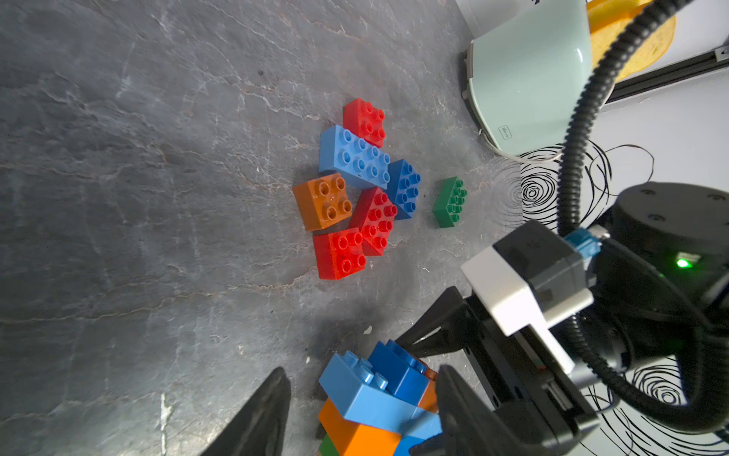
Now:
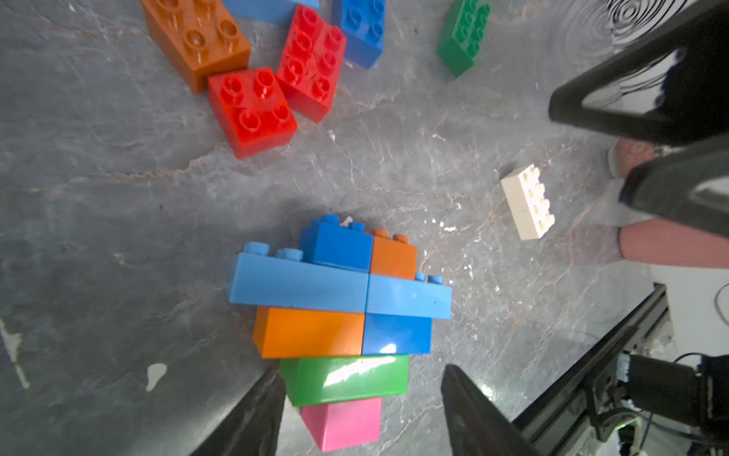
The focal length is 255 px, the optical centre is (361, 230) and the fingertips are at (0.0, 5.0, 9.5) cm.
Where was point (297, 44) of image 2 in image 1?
[373, 213]
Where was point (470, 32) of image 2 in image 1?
[455, 207]
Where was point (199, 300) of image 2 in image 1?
[278, 386]
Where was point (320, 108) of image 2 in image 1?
[375, 253]
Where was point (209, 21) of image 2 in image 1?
[336, 198]
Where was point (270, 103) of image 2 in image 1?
[356, 253]
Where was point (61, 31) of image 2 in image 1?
[248, 184]
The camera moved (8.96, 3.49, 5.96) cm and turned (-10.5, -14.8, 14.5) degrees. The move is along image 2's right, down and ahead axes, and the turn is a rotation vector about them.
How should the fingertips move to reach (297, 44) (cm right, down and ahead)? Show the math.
In image 1: (373, 213)
Lens distortion: small
Corrected for the turn = (373, 213) rotated by (10.5, 14.8, -14.5) degrees = (431, 152)
Shift in x = 431 - 297 = 134 px
Pixels from centre = 431 - 361 = 70 px
Depth = (focal length * move right - pixels from centre * move ahead) / shift = (255 * 8.96 - 70 * 5.96) / 134 = (2284.8 - 417.2) / 134 = 1867.6 / 134 = 13.9 cm
Right of the camera ≈ -3.5 cm
Down from the camera ≈ -9.5 cm
Offset = (right, down, depth) - fingertips = (-3.5, -9.5, 13.9) - (0.0, 5.0, 9.5) = (-3.5, -14.5, 4.4) cm
Between the fingers? no
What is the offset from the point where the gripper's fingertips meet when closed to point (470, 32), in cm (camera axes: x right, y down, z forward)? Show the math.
In image 1: (455, 207)
Lens distortion: small, but non-square pixels can throw off triangulation
Estimated depth ≈ 22.2 cm
Right of the camera ≈ 9.6 cm
Down from the camera ≈ -16.2 cm
Offset = (right, down, depth) - fingertips = (9.6, -16.2, 22.2) - (0.0, 5.0, 9.5) = (9.6, -21.2, 12.7) cm
Between the fingers? no
